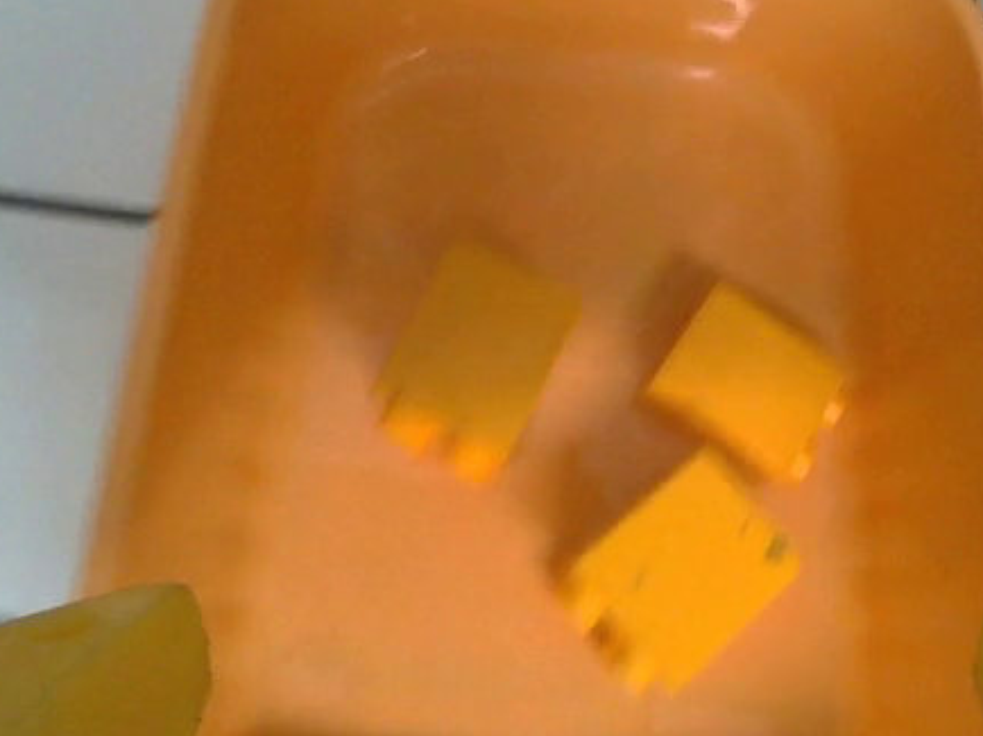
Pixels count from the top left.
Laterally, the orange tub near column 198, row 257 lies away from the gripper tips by 2.9 inches left.
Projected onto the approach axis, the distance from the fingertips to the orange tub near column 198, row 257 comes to 3.3 inches.
